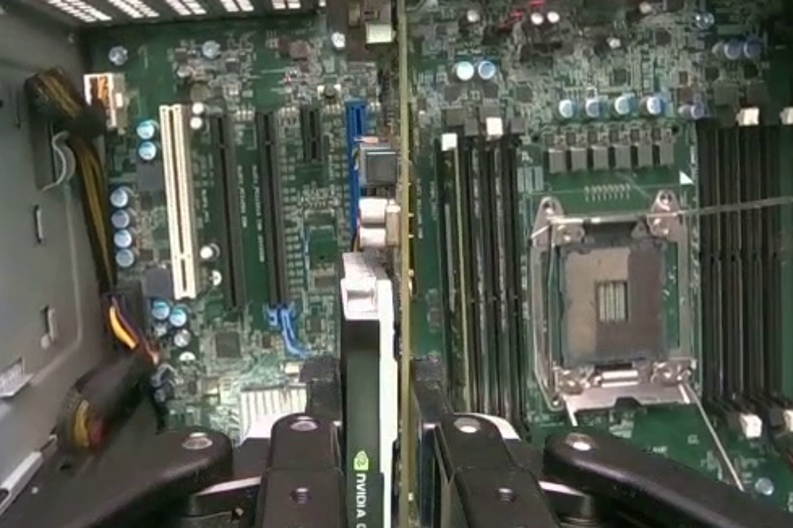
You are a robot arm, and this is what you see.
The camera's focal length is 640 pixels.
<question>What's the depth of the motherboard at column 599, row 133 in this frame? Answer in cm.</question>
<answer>Looks like 30cm.</answer>
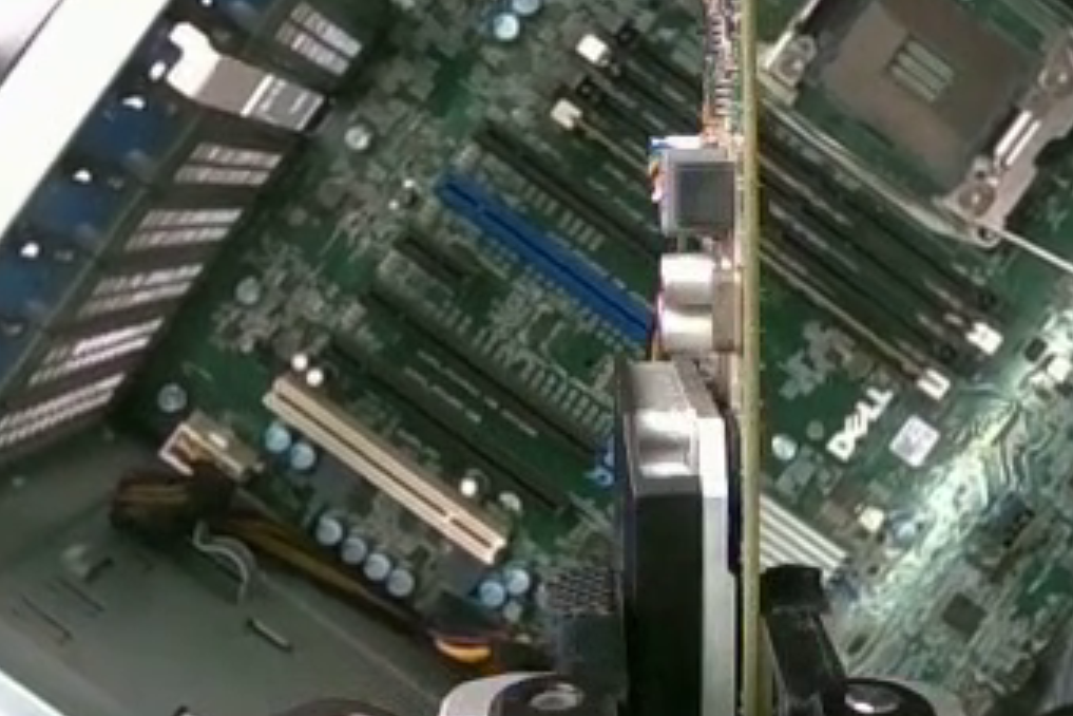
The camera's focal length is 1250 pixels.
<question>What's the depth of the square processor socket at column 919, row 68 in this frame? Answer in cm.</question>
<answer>Looks like 39cm.</answer>
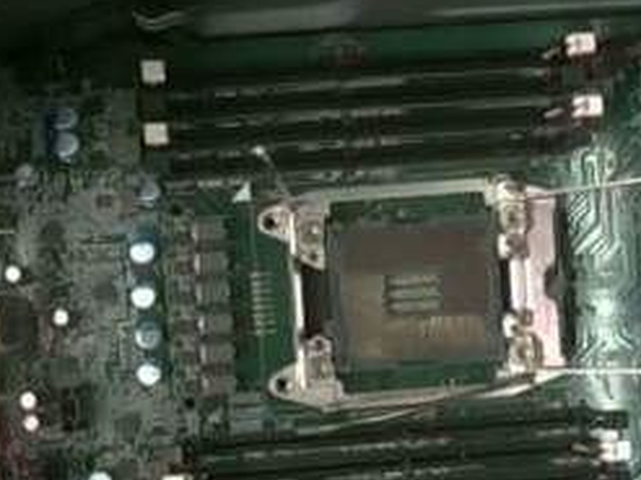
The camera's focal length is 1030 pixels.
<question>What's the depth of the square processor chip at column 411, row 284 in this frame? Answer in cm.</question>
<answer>Looks like 35cm.</answer>
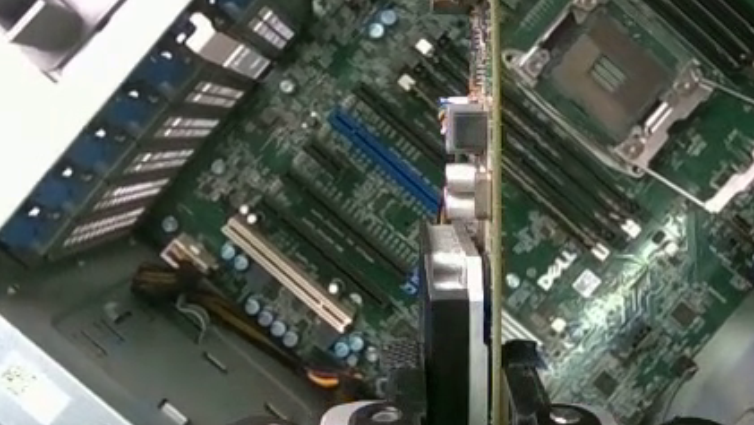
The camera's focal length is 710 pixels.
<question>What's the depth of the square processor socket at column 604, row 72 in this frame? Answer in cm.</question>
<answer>Looks like 39cm.</answer>
